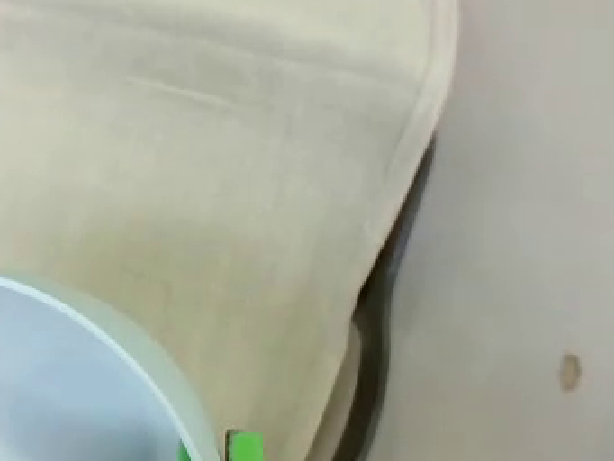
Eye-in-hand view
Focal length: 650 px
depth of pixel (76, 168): 10.8 inches
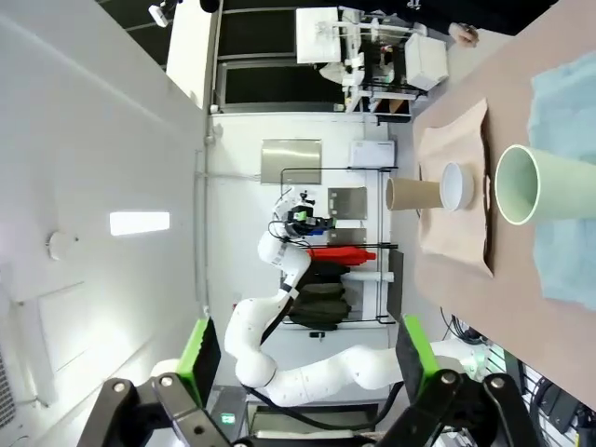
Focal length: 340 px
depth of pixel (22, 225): 55.2 inches
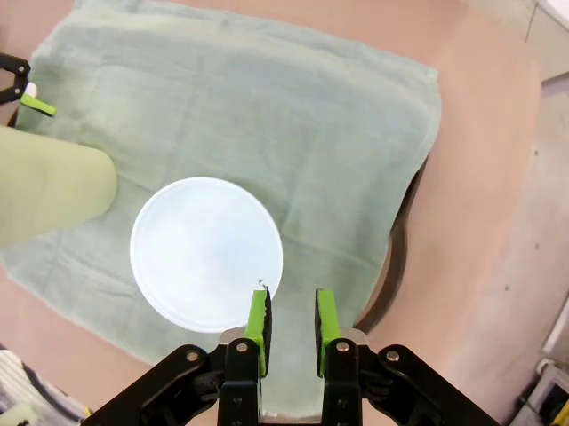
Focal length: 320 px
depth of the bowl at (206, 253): 9.1 inches
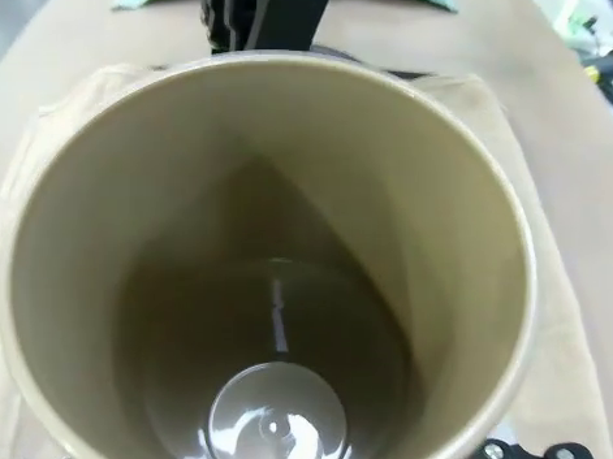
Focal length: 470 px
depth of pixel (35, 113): 13.1 inches
